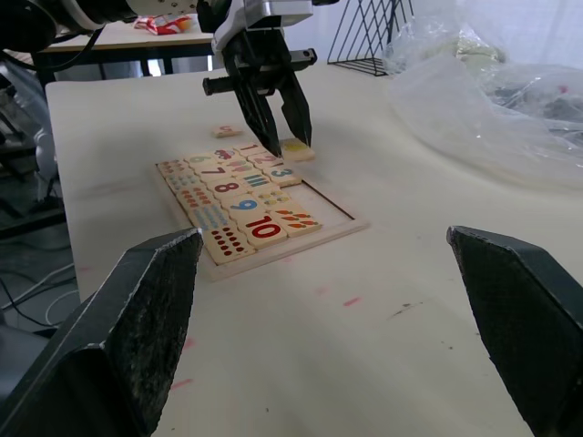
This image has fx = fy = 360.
[request] I need to know which of the spot at (x=70, y=325) and the spot at (x=341, y=378) is farther from the camera.
[reply] the spot at (x=341, y=378)
[request] Looking at this photo, what's the depth of the spot at (x=298, y=293)?
[reply] approximately 21 centimeters
[request] Please report the distance between the lens and the spot at (x=529, y=171).
[reply] approximately 33 centimeters
[request] Which one is more distant from the lens: the spot at (x=437, y=341) or the spot at (x=393, y=278)?
[reply] the spot at (x=393, y=278)
